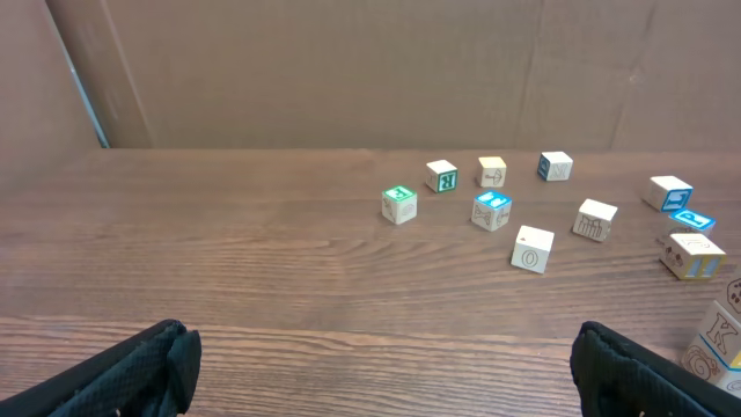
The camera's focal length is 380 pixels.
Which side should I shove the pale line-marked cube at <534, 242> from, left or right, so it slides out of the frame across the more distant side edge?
Right.
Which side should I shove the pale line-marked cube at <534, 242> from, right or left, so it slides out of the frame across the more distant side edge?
Right.
